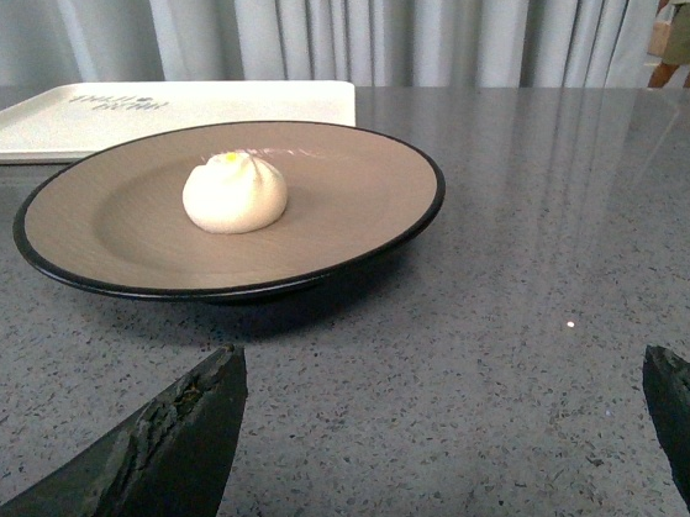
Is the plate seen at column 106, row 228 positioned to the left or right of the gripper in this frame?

left

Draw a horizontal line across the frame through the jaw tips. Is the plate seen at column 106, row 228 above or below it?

above

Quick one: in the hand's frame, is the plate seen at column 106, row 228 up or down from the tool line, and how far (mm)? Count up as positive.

-50

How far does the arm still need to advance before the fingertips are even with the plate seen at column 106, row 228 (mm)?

153

